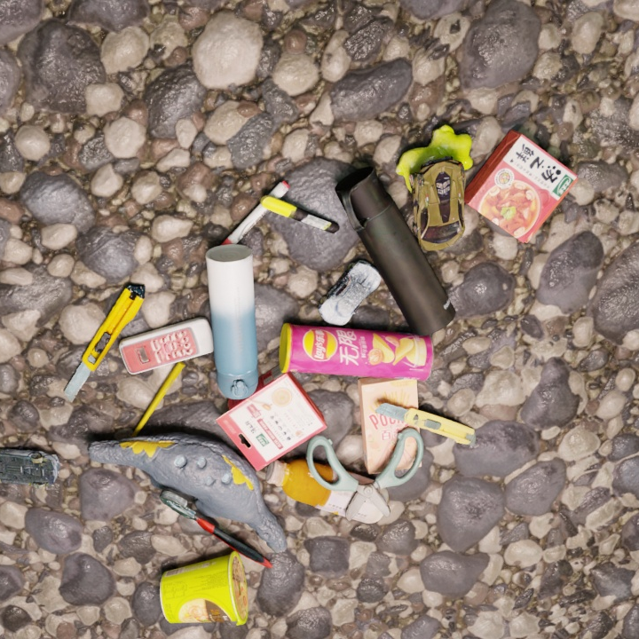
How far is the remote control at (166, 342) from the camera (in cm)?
117.7
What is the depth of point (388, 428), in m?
1.229
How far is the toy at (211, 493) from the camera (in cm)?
122.4
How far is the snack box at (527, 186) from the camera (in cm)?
110.8
